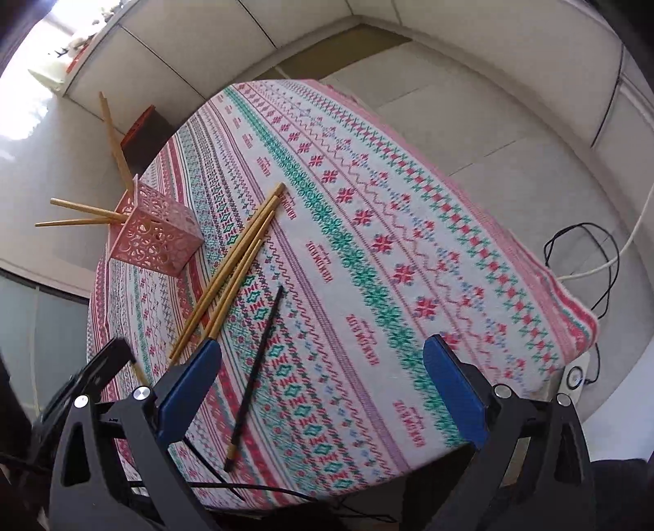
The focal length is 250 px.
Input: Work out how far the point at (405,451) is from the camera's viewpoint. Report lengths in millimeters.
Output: The camera sees the point at (405,451) at a depth of 134 millimeters.
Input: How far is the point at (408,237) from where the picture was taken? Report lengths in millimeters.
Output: Measured from the camera, the point at (408,237) is 175 millimeters away.
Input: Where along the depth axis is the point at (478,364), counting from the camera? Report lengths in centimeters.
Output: The point at (478,364) lies at roughly 13.2 centimeters from the camera.
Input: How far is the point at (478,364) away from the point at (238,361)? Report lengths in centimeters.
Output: A straight line from the point at (478,364) to the point at (238,361) would be 19.2 centimeters long.
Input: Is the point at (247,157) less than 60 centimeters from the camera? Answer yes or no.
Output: Yes
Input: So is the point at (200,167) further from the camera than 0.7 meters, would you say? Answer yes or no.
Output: No
